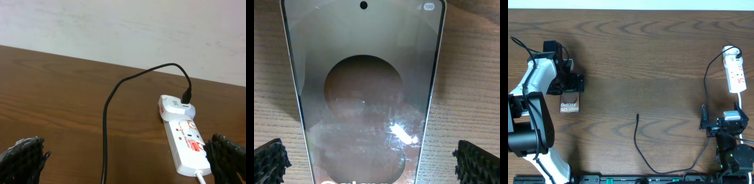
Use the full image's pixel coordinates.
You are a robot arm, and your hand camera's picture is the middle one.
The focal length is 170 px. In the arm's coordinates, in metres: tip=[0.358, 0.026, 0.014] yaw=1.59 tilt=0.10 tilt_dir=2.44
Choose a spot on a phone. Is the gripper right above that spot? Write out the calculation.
Phone: at (363, 94)
Going straight down, the gripper lands at: (372, 131)
Offset right in the image ≈ -0.005 m
Offset up in the image ≈ 0.027 m
Image right, in the arm's axes = (cos(yaw), sin(yaw)) = (cos(1.59), sin(1.59)) = (-0.019, 1.000)
Image up, in the arm's axes = (-sin(yaw), cos(yaw)) = (-1.000, -0.019)
Move = offset right * image right + offset up * image up = -0.005 * (-0.019, 1.000) + 0.027 * (-1.000, -0.019) = (-0.027, -0.006) m
Target = tip + move = (0.358, 0.026) + (-0.027, -0.006) = (0.331, 0.020) m
Distance to move = sqrt((-0.027)^2 + (-0.006)^2) = 0.028 m
Lined up (within 0.02 m)? 0.028 >= 0.02, so no
